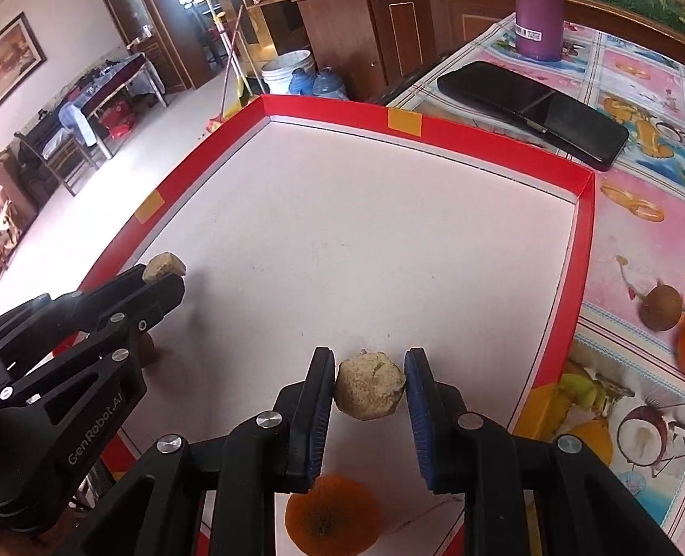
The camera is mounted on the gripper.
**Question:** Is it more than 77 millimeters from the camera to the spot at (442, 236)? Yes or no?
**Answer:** Yes

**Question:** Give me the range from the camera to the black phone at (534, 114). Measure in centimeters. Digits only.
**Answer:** 20.3

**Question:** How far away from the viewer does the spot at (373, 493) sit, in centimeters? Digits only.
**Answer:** 11.3

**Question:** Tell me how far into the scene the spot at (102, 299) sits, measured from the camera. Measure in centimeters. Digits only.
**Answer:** 13.5

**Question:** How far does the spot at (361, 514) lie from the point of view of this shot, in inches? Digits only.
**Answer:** 3.5

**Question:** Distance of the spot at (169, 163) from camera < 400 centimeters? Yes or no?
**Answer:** Yes

